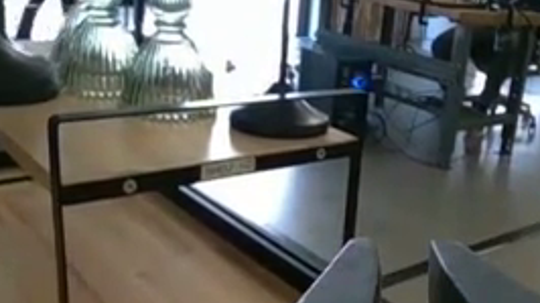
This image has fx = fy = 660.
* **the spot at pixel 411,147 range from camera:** 3.705 meters.
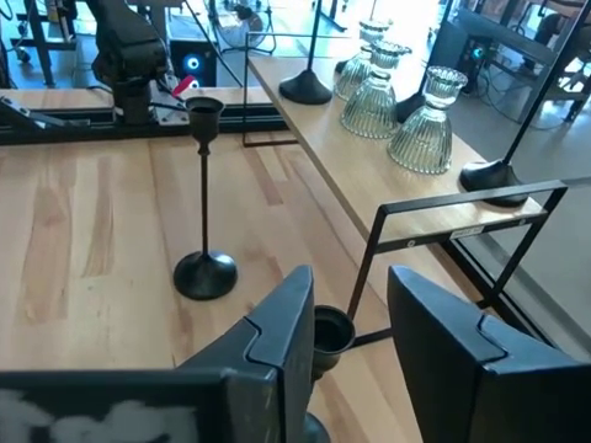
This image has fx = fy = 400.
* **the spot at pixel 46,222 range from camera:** 0.488 meters.
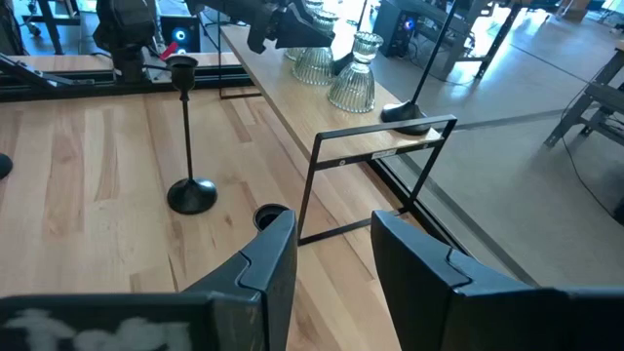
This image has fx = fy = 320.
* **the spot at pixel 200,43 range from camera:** 2.145 meters.
